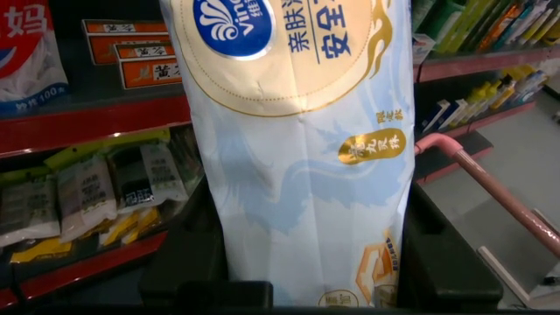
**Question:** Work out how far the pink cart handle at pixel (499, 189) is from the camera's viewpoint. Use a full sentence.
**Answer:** The depth of the pink cart handle at pixel (499, 189) is 51.7 cm.

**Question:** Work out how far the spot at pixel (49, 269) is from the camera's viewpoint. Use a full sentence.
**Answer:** The depth of the spot at pixel (49, 269) is 58.9 cm.

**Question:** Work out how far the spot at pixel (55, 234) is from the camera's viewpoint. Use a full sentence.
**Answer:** The depth of the spot at pixel (55, 234) is 59.8 cm.

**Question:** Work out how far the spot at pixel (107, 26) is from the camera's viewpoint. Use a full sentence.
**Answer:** The depth of the spot at pixel (107, 26) is 36.9 cm.

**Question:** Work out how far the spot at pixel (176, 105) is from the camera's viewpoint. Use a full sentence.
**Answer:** The depth of the spot at pixel (176, 105) is 37.9 cm.

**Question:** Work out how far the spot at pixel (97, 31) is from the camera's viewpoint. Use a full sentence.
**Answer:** The depth of the spot at pixel (97, 31) is 36.1 cm.

